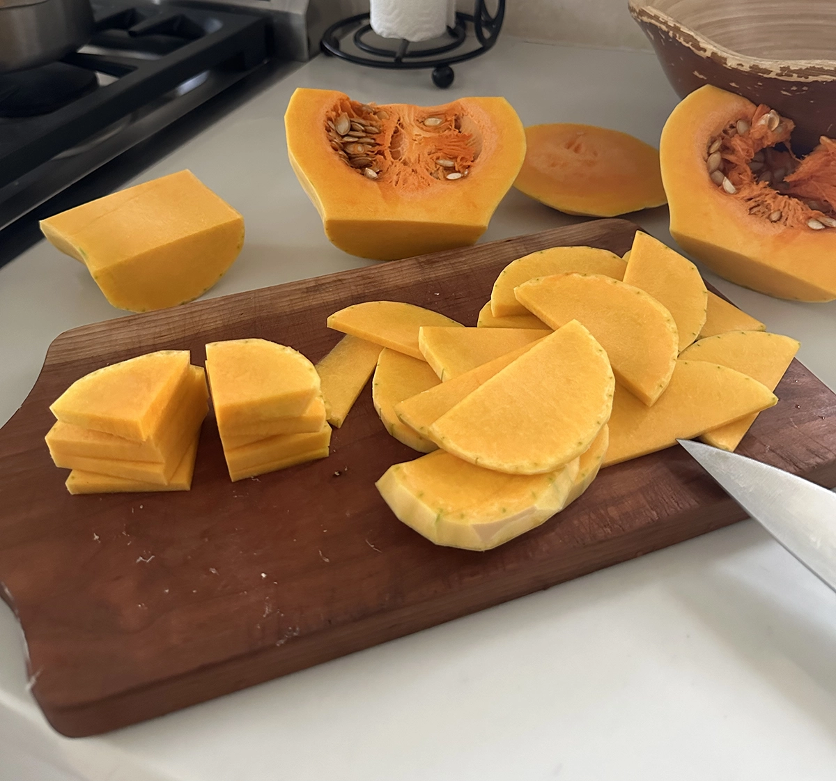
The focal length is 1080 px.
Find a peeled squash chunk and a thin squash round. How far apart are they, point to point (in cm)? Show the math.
Peeled squash chunk: pixel (403, 169), depth ≈ 56.4 cm
Thin squash round: pixel (589, 171), depth ≈ 60.7 cm
Offset across the image ≈ 10.5 cm
Depth offset = 60.7 - 56.4 = 4.3 cm
Total distance = √(offset across the image² + depth offset²) = √(10.5² + 4.3²) = 11.3 cm
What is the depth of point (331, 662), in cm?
42.0
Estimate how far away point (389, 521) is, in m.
0.44
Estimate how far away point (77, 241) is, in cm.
52.0
